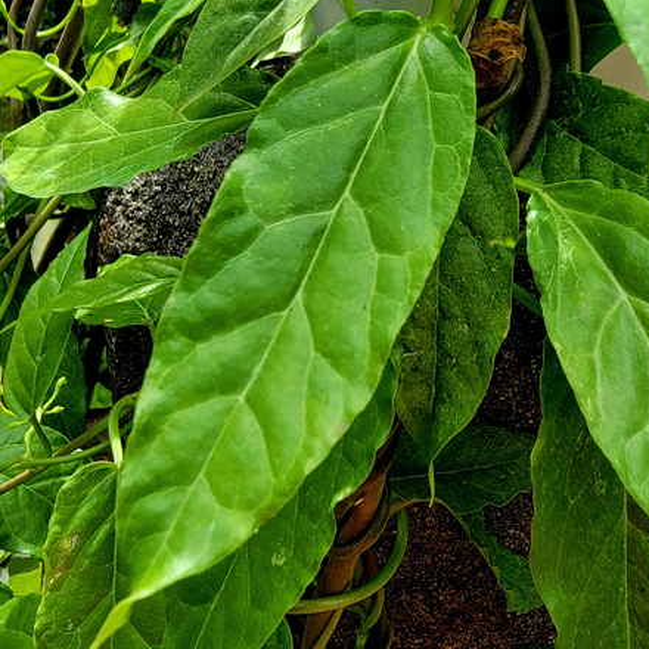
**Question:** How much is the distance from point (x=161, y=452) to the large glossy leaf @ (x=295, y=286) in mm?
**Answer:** 42 mm

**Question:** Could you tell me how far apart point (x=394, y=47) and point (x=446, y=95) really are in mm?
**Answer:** roughly 19 mm

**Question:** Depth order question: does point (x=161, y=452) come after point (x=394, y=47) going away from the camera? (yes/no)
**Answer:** No.

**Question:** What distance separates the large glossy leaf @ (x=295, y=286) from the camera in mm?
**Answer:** About 264 mm.

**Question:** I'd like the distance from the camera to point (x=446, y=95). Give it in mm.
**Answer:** About 289 mm from the camera.

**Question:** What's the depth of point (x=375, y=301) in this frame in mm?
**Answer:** Estimated at 262 mm.

